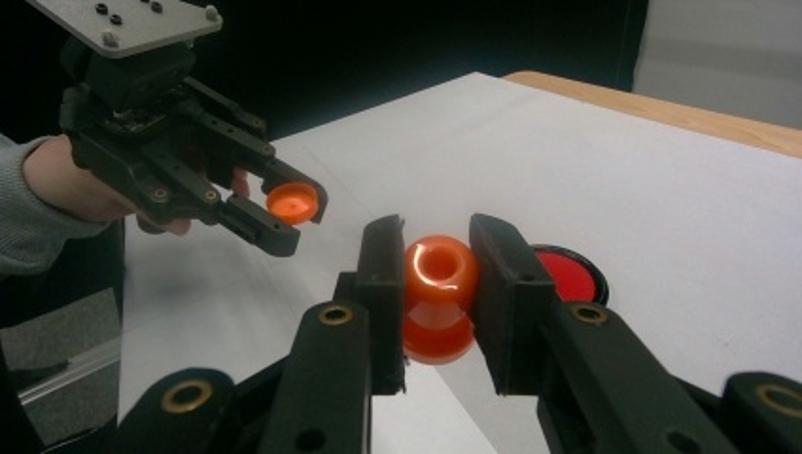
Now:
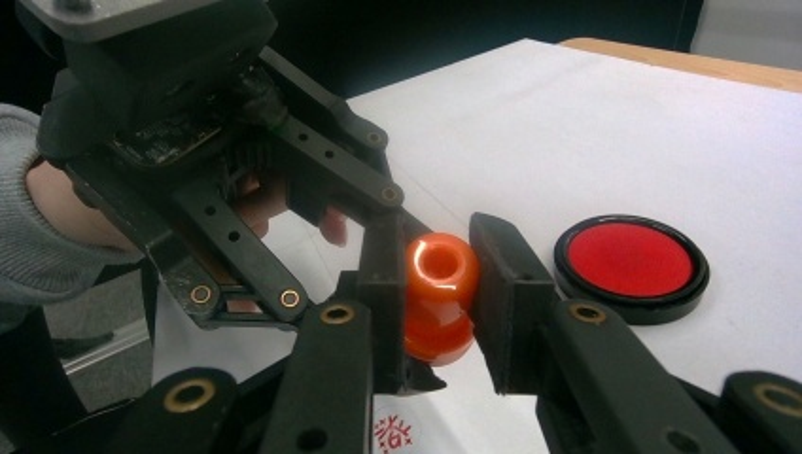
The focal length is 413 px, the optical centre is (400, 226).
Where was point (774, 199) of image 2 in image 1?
[668, 228]
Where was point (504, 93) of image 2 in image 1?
[452, 126]
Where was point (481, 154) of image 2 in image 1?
[428, 185]
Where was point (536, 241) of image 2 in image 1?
hidden
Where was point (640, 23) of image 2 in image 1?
[585, 53]
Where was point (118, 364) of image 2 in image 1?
[73, 394]
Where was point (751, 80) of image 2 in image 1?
[665, 117]
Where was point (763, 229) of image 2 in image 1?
[656, 255]
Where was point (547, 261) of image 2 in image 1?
hidden
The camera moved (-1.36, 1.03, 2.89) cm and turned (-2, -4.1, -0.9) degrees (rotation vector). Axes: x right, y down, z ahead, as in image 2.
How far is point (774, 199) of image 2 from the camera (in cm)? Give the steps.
Match in image 1: (668, 228)
Lens distortion: small
With the camera's turn undone = (668, 228) rotated by (2, 4.1, 0.9) degrees = (712, 218)
Disparity in x = 712 - 774 = -62 px
Pixels from centre = 712 - 400 = 312 px
Depth = (focal length * move right - pixels from centre * move ahead) / disparity = (413 * (-1.36) - 312 * 2.89) / (-62) = (-561.68 - 901.68) / (-62) = -1463.36 / (-62) = 23.6 cm
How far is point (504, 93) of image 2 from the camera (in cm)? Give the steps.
Match in image 1: (452, 126)
Lens distortion: small
With the camera's turn undone = (452, 126) rotated by (2, 4.1, 0.9) degrees = (485, 110)
Disparity in x = 485 - 504 = -19 px
Pixels from centre = 485 - 400 = 85 px
Depth = (focal length * move right - pixels from centre * move ahead) / disparity = (413 * (-1.36) - 85 * 2.89) / (-19) = (-561.68 - 245.65) / (-19) = -807.33 / (-19) = 42.5 cm
